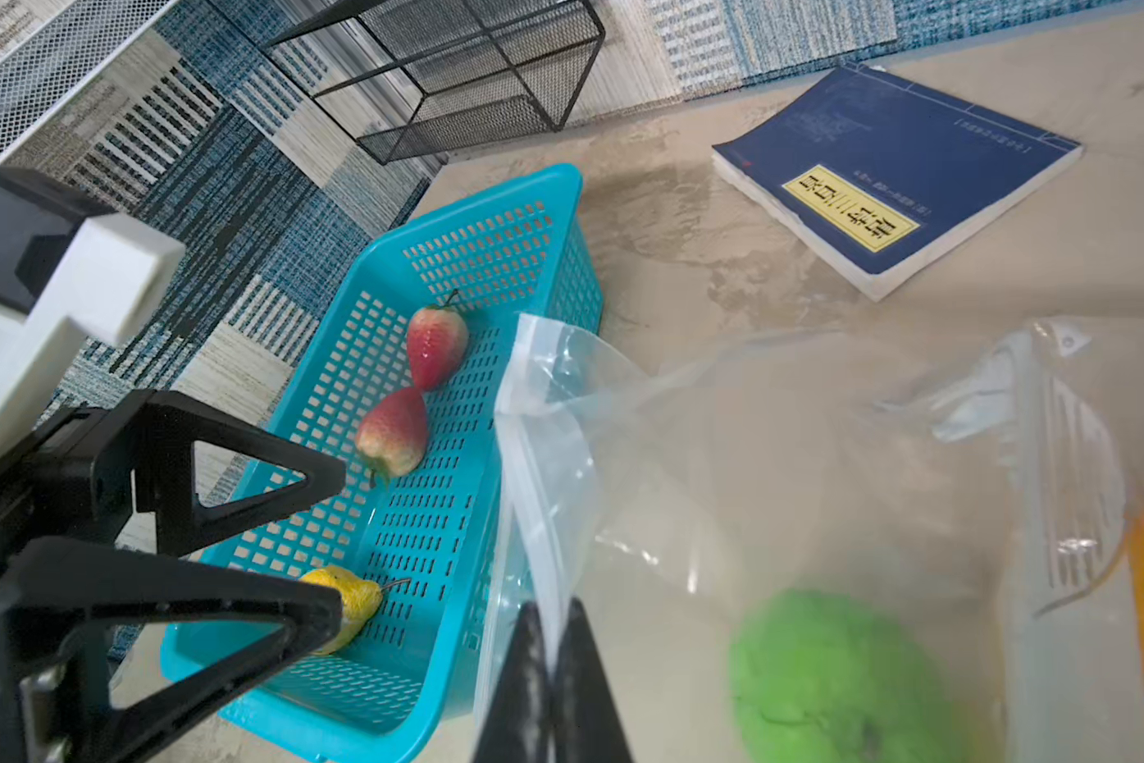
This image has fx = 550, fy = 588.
Q: Not the length, the width: how wide is the red fruit at pixel (394, 432)?
A) 5.9 cm
B) 3.6 cm
C) 9.6 cm
A: A) 5.9 cm
Q: Tell me the distance from the viewpoint to the red fruit at pixel (394, 432).
A) 143.2 cm
B) 25.9 cm
C) 45.8 cm
D) 81.0 cm
A: C) 45.8 cm
